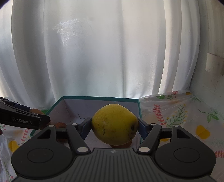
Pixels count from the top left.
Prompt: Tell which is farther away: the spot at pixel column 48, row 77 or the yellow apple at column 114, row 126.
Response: The spot at pixel column 48, row 77

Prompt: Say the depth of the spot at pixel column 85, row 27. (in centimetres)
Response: 29.4 cm

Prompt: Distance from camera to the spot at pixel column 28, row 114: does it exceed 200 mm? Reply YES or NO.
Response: NO

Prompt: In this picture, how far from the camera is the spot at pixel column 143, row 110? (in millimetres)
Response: 427 mm

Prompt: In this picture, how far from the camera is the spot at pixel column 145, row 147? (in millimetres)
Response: 58 mm

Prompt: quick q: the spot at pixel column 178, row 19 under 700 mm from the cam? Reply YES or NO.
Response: YES

